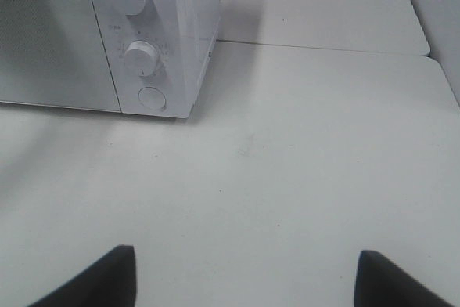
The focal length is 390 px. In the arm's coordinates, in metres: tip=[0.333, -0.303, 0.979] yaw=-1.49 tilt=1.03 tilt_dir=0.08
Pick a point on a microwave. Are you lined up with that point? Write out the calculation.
Microwave: pixel (180, 47)
Where the gripper would land if lowered straight down: below the picture
Error right in the picture ≈ -0.073 m
Error up in the picture ≈ 0.345 m
Picture right, in the arm's axes = (cos(yaw), sin(yaw)) = (cos(-1.49), sin(-1.49)) = (0.081, -0.997)
Picture up, in the arm's axes = (-sin(yaw), cos(yaw)) = (0.997, 0.081)
Move = error right · picture right + error up · picture up = -0.073 · (0.081, -0.997) + 0.345 · (0.997, 0.081) = (0.338, 0.101) m
New position = tip + move = (0.333, -0.303) + (0.338, 0.101) = (0.671, -0.202) m
Length of the move = √(0.338² + 0.101²) = 0.353 m
Lined up (within 0.02 m)? 0.353 ≥ 0.02, so no
